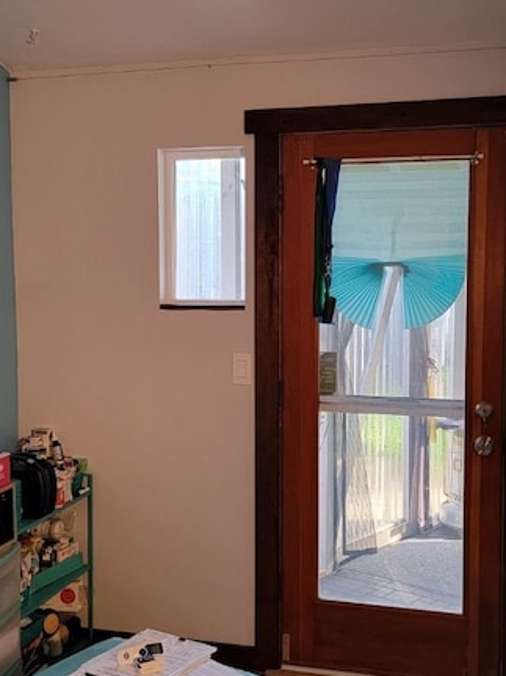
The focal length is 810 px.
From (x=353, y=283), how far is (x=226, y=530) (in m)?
1.10

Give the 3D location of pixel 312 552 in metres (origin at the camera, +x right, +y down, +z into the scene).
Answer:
(0.23, 0.84, 3.15)

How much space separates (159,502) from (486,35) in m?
2.16

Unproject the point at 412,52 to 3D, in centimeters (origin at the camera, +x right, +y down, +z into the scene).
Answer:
(58, -103, 291)

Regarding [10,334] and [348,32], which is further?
[10,334]

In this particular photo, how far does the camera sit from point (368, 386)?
306 centimetres

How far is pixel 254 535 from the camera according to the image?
125 inches

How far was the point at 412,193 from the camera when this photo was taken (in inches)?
117

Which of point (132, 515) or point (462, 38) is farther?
point (132, 515)

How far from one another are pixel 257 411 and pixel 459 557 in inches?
36.8

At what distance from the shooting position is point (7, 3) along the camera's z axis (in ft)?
9.44

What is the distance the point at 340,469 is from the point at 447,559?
51 centimetres

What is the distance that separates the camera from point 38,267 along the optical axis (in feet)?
11.1

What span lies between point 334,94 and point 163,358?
1.21m

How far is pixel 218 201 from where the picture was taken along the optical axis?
3245mm

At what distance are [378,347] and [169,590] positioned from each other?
1314 millimetres

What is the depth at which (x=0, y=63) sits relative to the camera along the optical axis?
3275 millimetres

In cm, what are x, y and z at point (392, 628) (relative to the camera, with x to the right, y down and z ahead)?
(53, 111, 306)

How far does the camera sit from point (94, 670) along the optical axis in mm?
1928

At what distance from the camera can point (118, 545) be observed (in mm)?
3370
